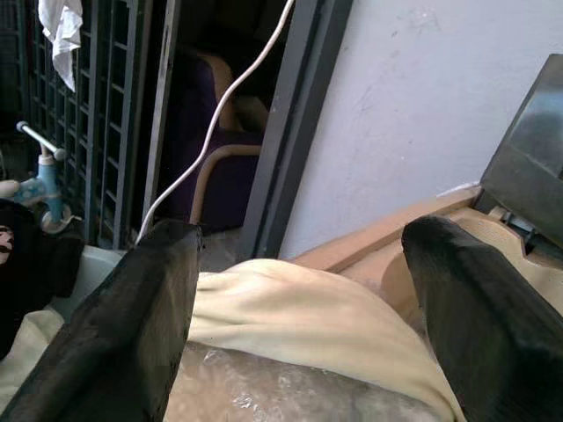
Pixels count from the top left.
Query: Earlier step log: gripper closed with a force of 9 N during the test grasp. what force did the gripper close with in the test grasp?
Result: 9 N
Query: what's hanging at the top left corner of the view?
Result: A white cloth with some dark marks is hanging on the dark metal bars.
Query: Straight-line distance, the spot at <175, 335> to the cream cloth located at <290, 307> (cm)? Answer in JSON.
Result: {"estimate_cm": 7.9}
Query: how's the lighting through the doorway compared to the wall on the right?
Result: The doorway is dark and in shadow, while the wall is much brighter.
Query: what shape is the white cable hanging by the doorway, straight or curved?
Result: long and curved
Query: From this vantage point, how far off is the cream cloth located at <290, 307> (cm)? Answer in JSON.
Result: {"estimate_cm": 14.8}
